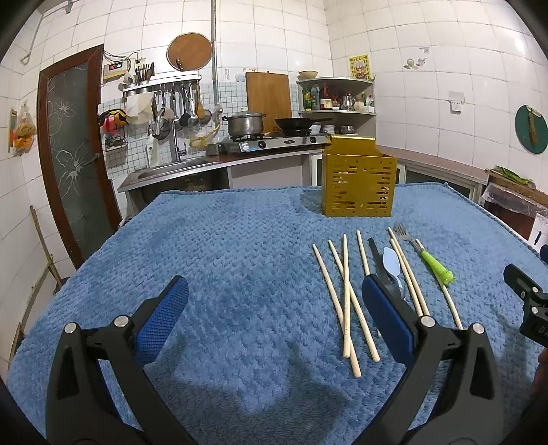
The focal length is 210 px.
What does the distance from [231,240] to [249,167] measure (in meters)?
0.95

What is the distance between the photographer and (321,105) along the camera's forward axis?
1.74 metres

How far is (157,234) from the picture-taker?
388mm

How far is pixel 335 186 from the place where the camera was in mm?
399

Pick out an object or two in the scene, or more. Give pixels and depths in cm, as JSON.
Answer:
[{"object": "dark spoon", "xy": [375, 255], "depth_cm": 29.3}, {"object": "light blue spoon", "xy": [391, 262], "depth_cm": 26.3}, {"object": "green frog handle", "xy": [433, 265], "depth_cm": 23.9}, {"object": "blue textured cloth", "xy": [223, 246], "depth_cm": 34.4}, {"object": "yellow slotted utensil holder", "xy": [358, 185], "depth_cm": 39.1}]

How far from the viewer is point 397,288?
8.87 inches

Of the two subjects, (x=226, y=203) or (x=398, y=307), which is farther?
(x=226, y=203)

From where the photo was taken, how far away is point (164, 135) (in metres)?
1.32

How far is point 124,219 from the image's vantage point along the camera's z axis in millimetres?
1308

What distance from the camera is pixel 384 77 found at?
1.43m

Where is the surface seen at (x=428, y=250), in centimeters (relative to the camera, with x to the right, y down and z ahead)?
(26.5, 5.5, 28.8)

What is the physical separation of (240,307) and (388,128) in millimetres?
2001

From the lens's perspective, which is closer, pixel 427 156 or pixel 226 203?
pixel 226 203

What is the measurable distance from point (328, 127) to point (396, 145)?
689 millimetres

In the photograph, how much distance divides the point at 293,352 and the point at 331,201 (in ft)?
1.01

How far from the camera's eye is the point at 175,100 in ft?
4.10

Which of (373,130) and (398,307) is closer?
(398,307)

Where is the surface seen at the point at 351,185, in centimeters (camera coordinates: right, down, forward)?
(15.3, -6.4, 39.3)
